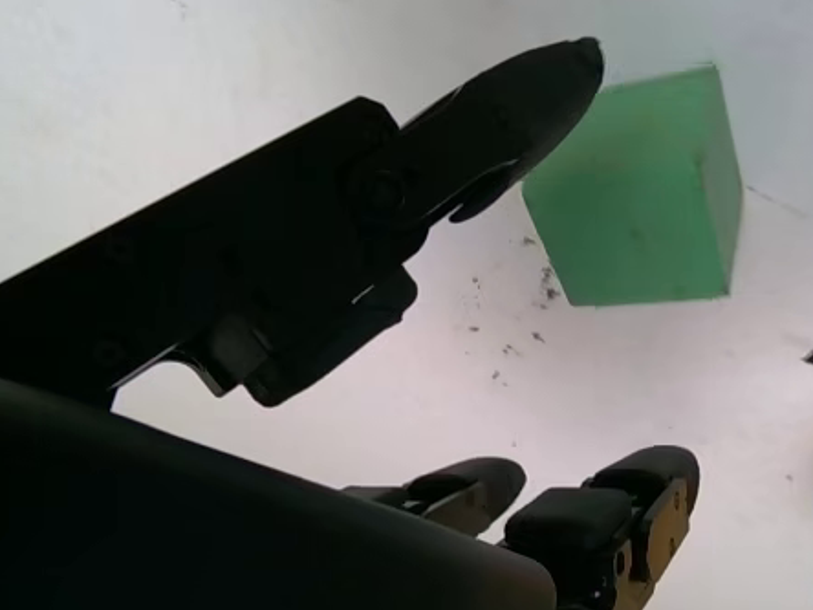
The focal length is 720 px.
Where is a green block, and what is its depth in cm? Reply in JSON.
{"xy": [639, 184], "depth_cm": 18.5}
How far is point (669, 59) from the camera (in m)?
0.20
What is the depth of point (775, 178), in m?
0.22
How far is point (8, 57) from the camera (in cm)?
29.1
